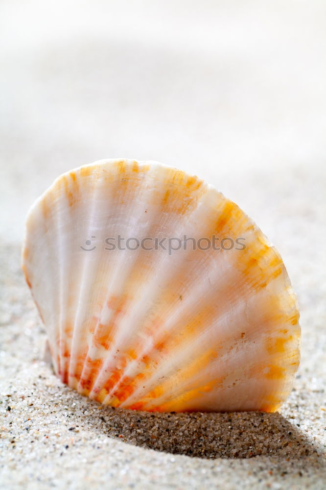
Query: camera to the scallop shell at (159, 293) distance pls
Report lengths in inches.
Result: 3.4
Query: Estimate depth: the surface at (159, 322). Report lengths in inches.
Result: 3.4
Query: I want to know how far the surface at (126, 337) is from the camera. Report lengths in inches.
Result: 3.5
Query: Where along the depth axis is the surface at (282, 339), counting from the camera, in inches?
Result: 3.4
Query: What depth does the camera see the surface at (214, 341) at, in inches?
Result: 3.4
